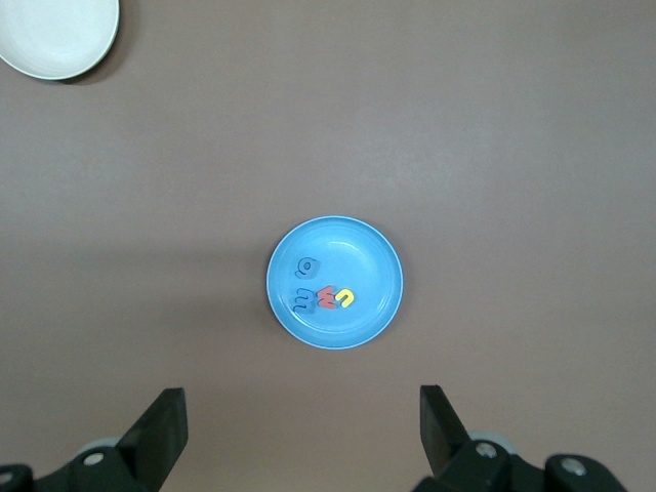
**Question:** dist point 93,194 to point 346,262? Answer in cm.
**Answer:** about 39.2 centimeters

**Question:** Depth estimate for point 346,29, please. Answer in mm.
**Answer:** about 554 millimeters

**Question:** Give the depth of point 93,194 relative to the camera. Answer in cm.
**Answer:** about 58.9 centimeters

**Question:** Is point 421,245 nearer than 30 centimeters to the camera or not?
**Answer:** no

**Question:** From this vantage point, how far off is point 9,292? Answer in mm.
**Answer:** about 610 millimeters

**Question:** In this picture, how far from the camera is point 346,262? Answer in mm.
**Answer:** about 586 millimeters

